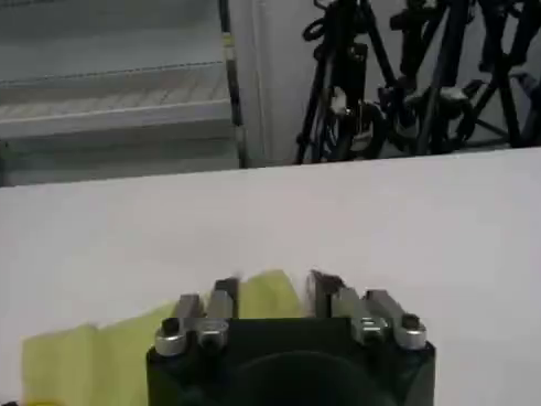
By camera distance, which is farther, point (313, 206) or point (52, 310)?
point (313, 206)

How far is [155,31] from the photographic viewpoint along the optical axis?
105.1cm

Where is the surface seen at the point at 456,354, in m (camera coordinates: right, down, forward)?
(0.096, 0.078, 0.185)

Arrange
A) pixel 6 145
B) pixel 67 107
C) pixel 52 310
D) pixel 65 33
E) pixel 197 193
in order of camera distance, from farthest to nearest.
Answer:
pixel 6 145, pixel 65 33, pixel 67 107, pixel 197 193, pixel 52 310

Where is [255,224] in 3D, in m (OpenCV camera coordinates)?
(-0.012, 0.017, 0.292)

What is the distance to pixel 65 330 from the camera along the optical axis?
216 millimetres

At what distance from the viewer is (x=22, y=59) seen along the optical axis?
3.607ft

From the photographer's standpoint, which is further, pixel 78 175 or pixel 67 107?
pixel 78 175

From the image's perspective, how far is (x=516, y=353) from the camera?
183 mm

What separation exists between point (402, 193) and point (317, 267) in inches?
4.61

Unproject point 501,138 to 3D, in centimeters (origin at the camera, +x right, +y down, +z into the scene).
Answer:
(69.6, -19.3, 109.2)

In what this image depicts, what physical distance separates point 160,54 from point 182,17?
126 mm

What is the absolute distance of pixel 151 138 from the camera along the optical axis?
3.873ft

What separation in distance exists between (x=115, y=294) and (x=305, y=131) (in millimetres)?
978

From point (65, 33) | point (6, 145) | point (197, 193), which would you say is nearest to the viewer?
point (197, 193)

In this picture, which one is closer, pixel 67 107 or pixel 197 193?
pixel 197 193

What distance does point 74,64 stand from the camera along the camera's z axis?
1.103m

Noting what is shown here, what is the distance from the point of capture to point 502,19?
89.7 centimetres

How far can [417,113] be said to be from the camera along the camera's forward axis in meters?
0.892

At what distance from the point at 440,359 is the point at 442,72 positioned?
843mm

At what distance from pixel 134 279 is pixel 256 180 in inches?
5.89

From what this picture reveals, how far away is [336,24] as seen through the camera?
777mm

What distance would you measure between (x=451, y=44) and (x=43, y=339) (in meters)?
0.961
